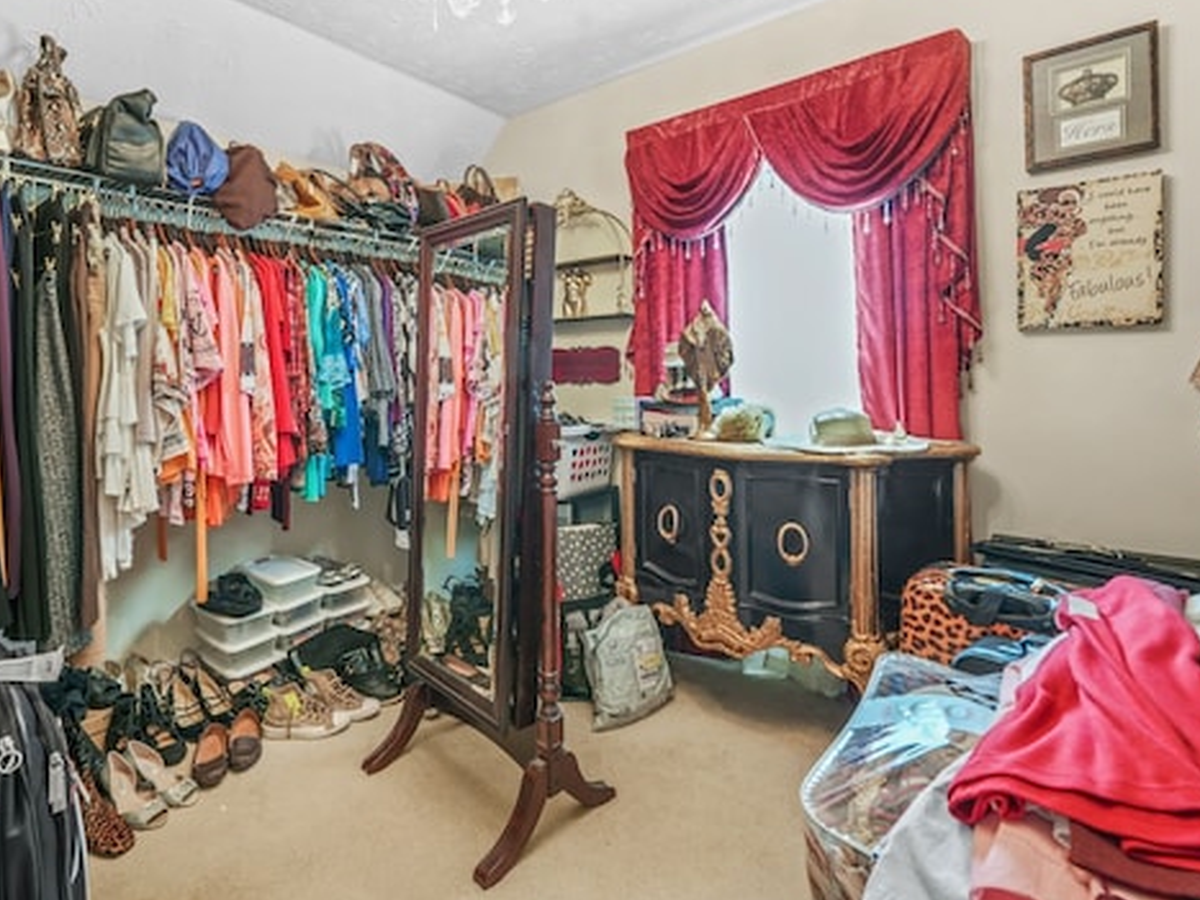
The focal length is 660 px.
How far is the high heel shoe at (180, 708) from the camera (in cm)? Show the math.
Opposite edges: (161, 669), (196, 740)
Physical size across the view ≈ 26.7 cm
Size in the image = √((196 − 161)² + (740 − 669)²) = 79 px
Distance = focal length × physical size ÷ size in the image = 660 × 26.7 ÷ 79 = 223.1 cm
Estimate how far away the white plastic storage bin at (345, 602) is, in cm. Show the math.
Opposite edges: (324, 613), (374, 594)
Physical size across the view ≈ 22.1 cm
Size in the image = √((374 − 324)² + (613 − 594)²) = 53 px
Distance = focal length × physical size ÷ size in the image = 660 × 22.1 ÷ 53 = 275.2 cm
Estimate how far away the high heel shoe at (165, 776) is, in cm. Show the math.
Opposite edges: (124, 749), (192, 802)
Physical size across the view ≈ 24.7 cm
Size in the image = √((192 − 124)² + (802 − 749)²) = 86 px
Distance = focal length × physical size ÷ size in the image = 660 × 24.7 ÷ 86 = 189.6 cm
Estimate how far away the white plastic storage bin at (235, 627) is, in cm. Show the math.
Opposite edges: (193, 626), (277, 630)
Physical size across the view ≈ 30.8 cm
Size in the image = √((277 − 193)² + (630 − 626)²) = 84 px
Distance = focal length × physical size ÷ size in the image = 660 × 30.8 ÷ 84 = 242.0 cm
